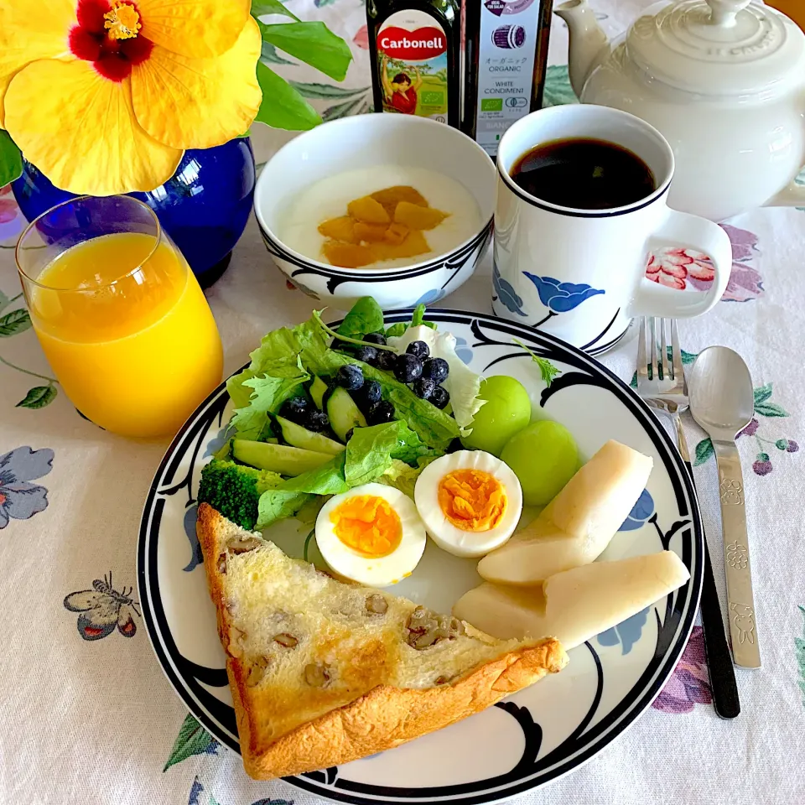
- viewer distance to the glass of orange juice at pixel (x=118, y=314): 47.5 centimeters
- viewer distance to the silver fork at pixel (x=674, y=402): 51.5 centimeters
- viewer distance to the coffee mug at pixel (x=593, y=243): 48.0 centimeters
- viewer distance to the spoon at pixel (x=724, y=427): 50.7 centimeters
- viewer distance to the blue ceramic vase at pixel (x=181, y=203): 52.0 centimeters
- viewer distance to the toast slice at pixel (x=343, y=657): 43.6 centimeters
